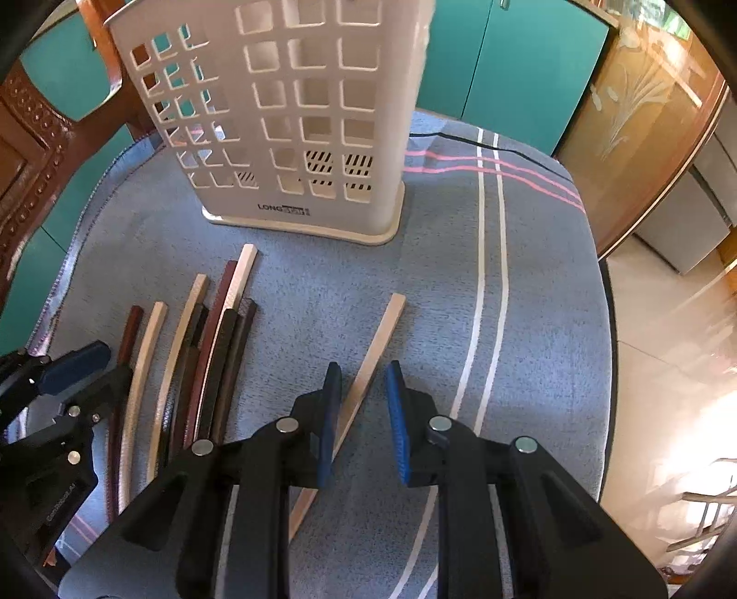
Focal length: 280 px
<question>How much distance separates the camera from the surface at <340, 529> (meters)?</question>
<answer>0.095 m.</answer>
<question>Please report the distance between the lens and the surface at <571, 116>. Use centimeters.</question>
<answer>72.3 cm.</answer>
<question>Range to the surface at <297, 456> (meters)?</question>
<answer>0.069 m.</answer>
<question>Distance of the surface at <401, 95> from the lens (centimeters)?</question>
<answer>8.1 cm.</answer>
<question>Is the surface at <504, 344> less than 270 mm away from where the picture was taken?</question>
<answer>Yes.</answer>
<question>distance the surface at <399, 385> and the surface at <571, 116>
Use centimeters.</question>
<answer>127.6 cm.</answer>
